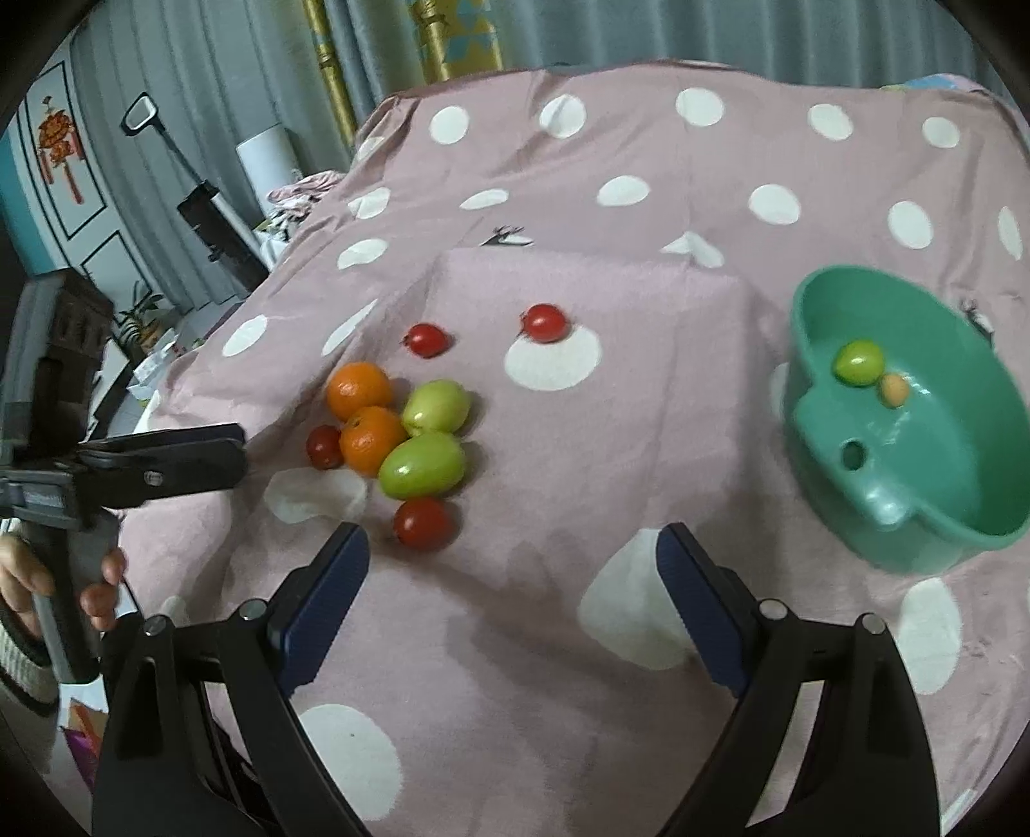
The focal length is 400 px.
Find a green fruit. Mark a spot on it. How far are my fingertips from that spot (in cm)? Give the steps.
Where the fingertips would meet: at (520, 528), depth ~ 12.9 cm
Green fruit: at (423, 466), depth ~ 20.2 cm
Ahead = object depth - fingertip depth = 20.2 - 12.9 = 7.3 cm
Right of the fingertips ~ -5.0 cm
Down from the fingertips ~ -1.2 cm
Distance = sqrt(ahead**2 + right**2 + down**2) = sqrt(7.3**2 + (-5.0)**2 + (-1.2)**2) = 8.9 cm
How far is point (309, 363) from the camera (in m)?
0.326
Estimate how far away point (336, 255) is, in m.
0.475
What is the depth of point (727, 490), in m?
0.156
